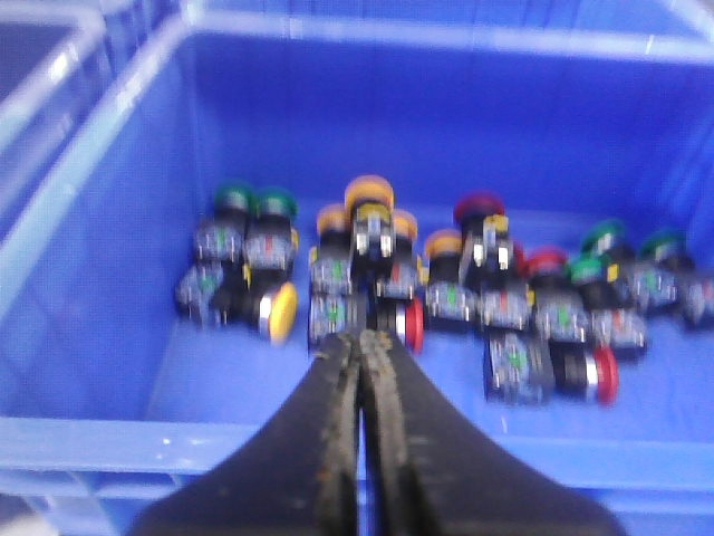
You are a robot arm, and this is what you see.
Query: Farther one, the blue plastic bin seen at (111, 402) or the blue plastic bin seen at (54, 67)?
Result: blue plastic bin seen at (54, 67)
